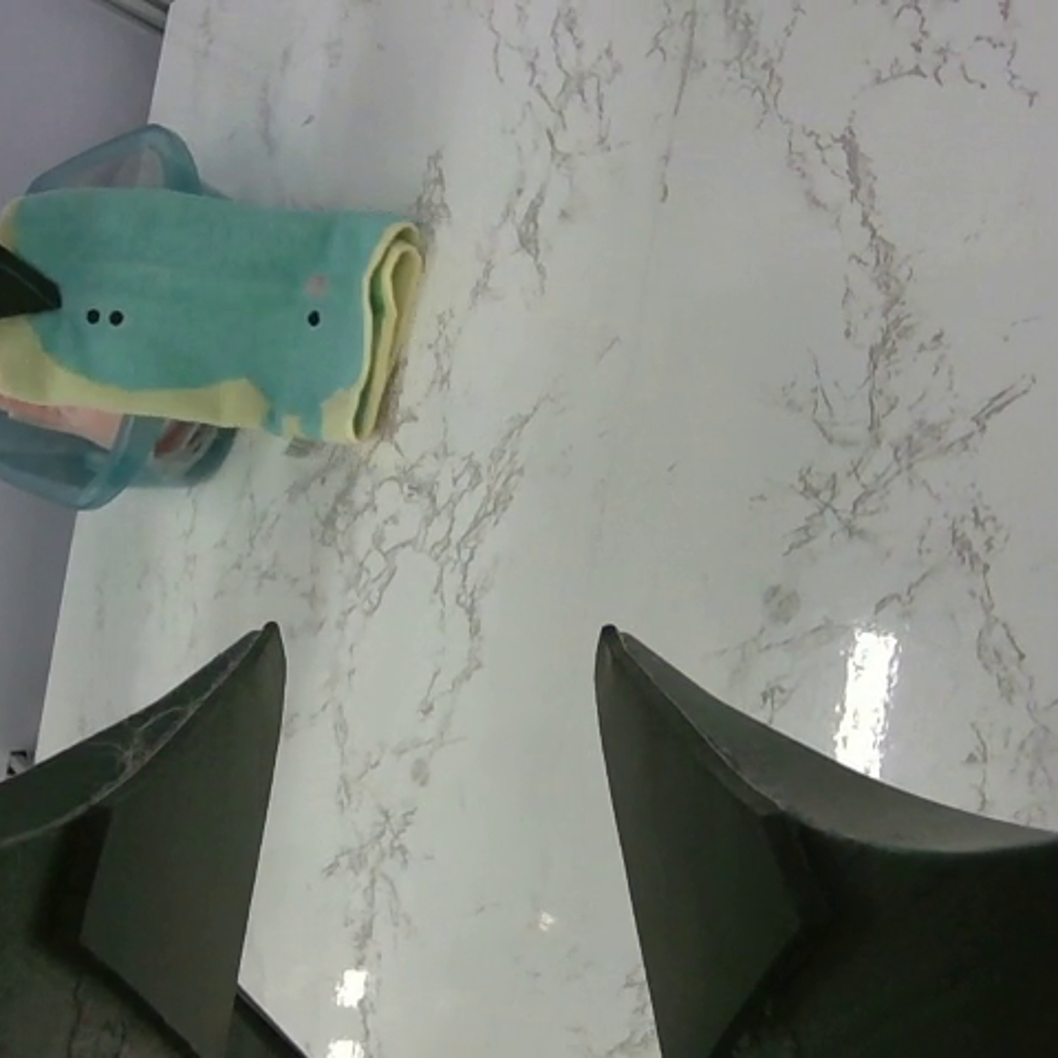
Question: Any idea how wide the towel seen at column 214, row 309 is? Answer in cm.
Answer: Approximately 12.5 centimeters.

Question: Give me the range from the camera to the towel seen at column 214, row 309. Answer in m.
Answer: Approximately 0.476 meters.

